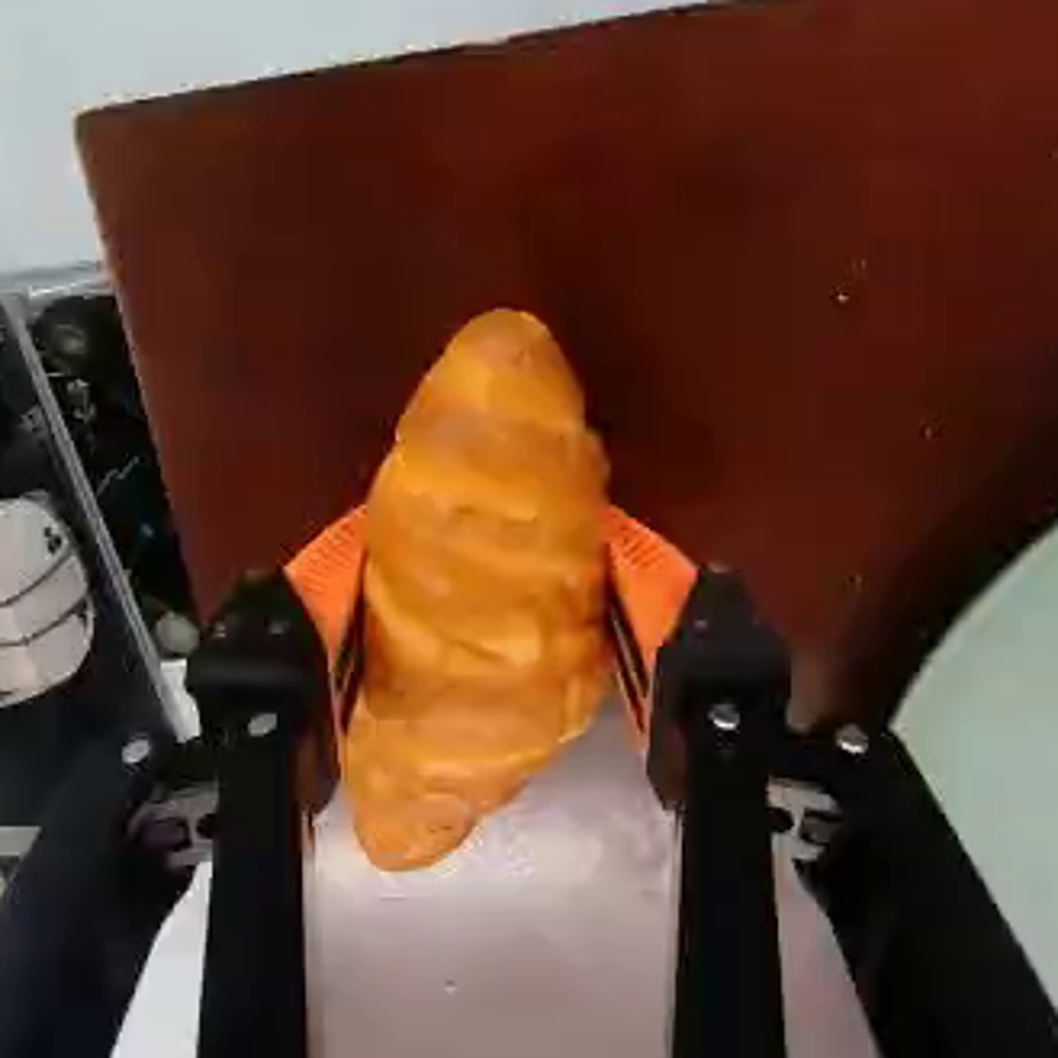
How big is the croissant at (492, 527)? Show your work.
Physical span ≈ 12.3 cm
Opposite edges: (464, 837), (513, 312)
Span in the image = sqrt((513 - 464)^2 + (837 - 312)^2) = 527 px
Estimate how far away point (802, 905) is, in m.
0.221
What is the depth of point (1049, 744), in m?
0.189
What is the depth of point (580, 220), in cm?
17.4
